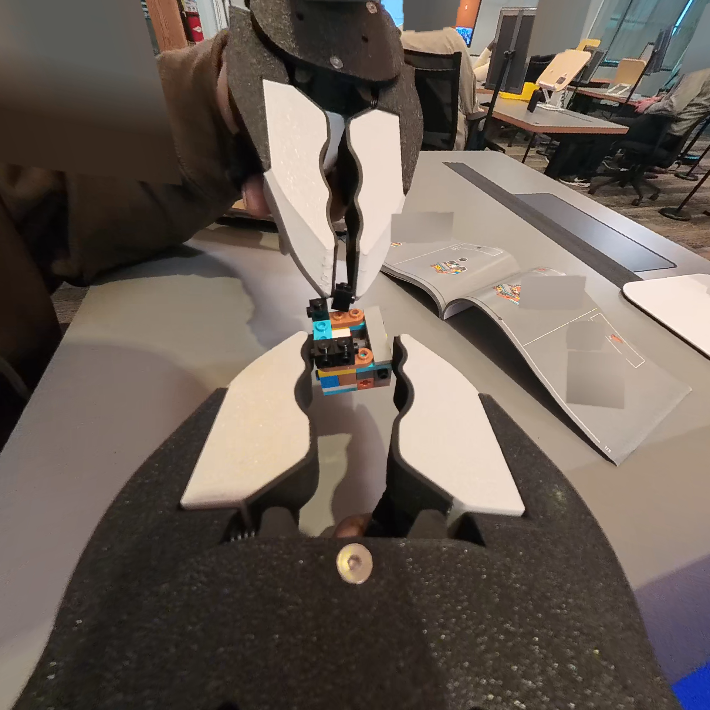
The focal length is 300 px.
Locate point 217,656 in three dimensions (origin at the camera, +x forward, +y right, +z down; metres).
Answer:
(0.040, -0.019, 0.041)

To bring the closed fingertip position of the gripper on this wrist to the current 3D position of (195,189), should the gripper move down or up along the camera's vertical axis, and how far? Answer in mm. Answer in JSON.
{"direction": "up", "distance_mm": 121}

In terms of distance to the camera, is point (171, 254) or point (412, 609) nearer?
point (412, 609)

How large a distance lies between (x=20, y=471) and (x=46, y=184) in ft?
0.679

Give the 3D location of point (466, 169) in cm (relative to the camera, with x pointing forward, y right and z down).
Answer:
(61.7, 23.0, -38.3)

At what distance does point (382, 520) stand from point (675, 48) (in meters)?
7.628

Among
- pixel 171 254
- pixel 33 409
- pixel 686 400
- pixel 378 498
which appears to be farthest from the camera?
pixel 171 254

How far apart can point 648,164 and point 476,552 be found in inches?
174.11

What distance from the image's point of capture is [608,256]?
40.4 centimetres

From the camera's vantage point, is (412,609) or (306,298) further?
(306,298)

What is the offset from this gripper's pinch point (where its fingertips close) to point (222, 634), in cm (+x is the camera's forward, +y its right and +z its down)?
(-10.2, -1.8, 4.8)

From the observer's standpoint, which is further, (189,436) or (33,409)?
(33,409)

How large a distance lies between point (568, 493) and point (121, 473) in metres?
0.220

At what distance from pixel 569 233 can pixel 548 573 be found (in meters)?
0.529

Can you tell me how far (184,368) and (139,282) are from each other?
0.450ft

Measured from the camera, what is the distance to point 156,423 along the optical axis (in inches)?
7.87

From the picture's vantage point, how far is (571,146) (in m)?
2.005

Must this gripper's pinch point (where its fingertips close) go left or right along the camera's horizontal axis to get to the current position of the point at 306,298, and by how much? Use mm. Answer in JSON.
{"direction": "left", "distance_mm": 49}

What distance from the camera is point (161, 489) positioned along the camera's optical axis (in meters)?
0.064

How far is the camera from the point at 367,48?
14.1cm

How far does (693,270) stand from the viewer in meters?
0.390

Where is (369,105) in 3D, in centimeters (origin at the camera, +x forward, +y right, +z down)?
(14.4, 0.7, -12.1)

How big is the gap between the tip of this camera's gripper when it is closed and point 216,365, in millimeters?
144

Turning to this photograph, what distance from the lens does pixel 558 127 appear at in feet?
5.915

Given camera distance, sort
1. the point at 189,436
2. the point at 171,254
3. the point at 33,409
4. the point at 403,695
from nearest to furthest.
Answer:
the point at 403,695 < the point at 189,436 < the point at 33,409 < the point at 171,254

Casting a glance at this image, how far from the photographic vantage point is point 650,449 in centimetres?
21.0

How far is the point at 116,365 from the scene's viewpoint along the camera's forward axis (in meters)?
0.230
